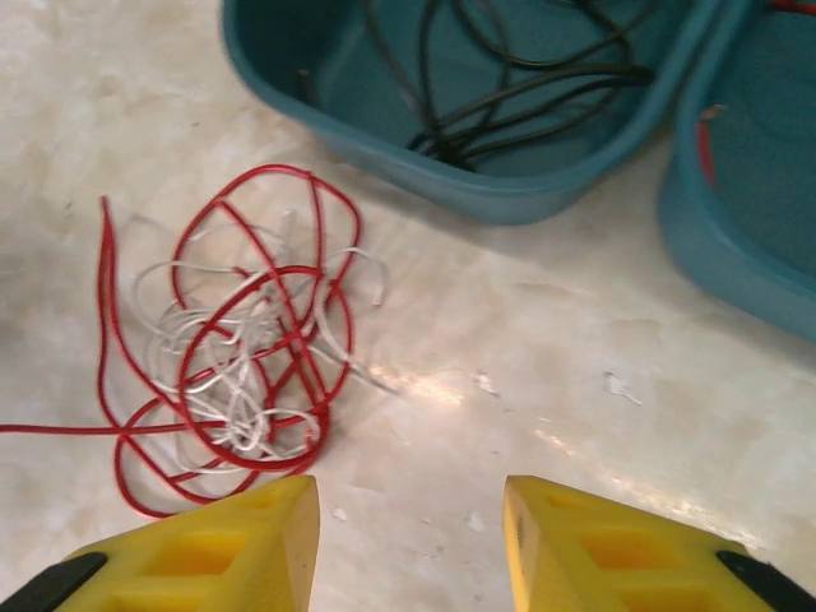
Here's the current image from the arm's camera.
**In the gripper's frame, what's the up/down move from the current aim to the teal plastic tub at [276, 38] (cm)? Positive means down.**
-8

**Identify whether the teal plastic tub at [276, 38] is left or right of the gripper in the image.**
left

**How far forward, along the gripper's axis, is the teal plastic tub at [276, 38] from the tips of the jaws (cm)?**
17

